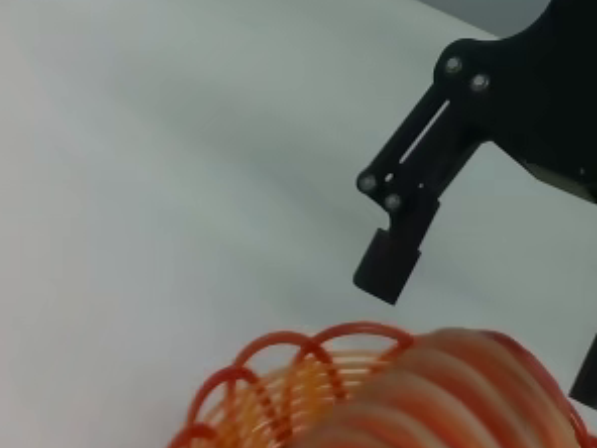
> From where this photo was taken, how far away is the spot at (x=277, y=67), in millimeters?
684
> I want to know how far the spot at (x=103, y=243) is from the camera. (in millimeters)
475
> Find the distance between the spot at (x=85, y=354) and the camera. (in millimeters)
415
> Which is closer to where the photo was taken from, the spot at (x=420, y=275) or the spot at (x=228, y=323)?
spot at (x=228, y=323)
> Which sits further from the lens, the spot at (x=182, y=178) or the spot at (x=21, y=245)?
spot at (x=182, y=178)
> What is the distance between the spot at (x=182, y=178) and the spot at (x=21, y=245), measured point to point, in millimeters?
99
